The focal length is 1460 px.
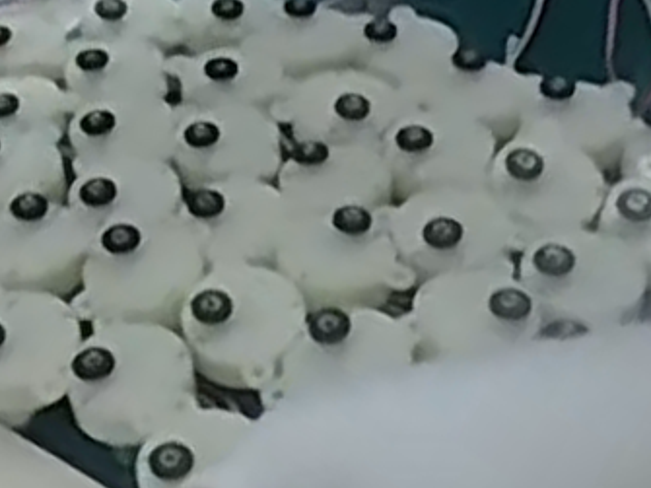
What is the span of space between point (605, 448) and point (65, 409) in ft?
0.565

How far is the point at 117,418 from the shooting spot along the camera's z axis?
0.355 meters

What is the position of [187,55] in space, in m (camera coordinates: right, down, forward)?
(-0.045, -0.061, 0.471)

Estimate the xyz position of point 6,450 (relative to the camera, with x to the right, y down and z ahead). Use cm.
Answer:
(-8.4, 5.4, 37.8)

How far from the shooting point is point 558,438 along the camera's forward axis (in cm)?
23.7

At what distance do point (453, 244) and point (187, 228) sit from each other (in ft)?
0.241

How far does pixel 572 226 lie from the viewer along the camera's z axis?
40.1 centimetres

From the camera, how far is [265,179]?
422 millimetres

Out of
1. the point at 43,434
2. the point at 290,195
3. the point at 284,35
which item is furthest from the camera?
the point at 284,35

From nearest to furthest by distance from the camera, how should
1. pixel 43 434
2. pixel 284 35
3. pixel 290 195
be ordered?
pixel 43 434, pixel 290 195, pixel 284 35

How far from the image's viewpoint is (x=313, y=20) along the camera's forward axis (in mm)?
481

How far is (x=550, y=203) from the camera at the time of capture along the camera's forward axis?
408mm

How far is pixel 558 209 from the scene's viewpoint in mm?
406

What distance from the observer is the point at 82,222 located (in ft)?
1.336

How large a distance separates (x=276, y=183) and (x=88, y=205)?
54 mm

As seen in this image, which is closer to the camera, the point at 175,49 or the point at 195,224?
the point at 195,224

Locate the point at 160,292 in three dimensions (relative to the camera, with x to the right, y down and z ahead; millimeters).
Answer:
(-44, 13, 386)

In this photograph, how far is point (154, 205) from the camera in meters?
0.412

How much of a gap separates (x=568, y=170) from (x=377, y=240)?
6.1 centimetres

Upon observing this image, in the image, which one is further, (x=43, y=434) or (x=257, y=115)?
(x=257, y=115)

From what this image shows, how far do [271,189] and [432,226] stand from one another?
52 mm

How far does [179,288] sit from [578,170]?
12.0cm

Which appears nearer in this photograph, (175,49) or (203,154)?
(203,154)
